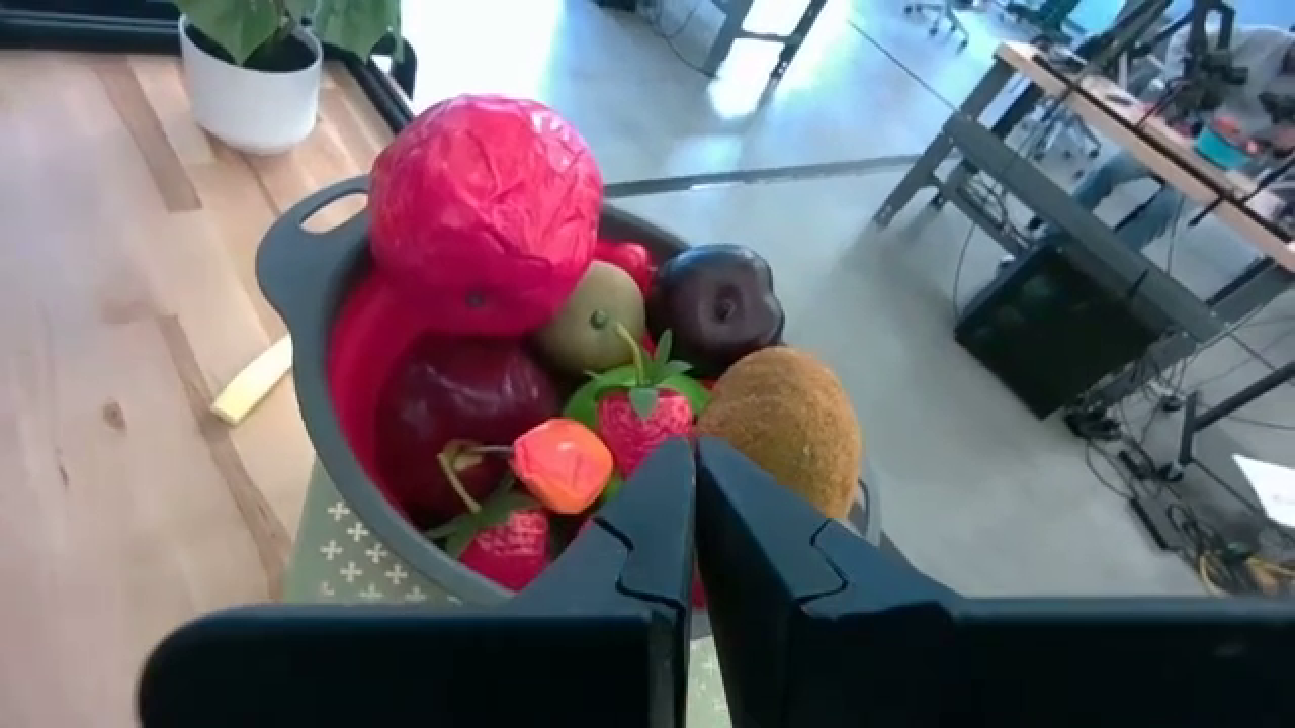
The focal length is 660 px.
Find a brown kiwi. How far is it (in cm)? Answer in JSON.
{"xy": [780, 411], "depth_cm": 21.0}
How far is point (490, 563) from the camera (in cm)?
19.8
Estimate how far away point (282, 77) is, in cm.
49.5
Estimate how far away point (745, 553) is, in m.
0.074
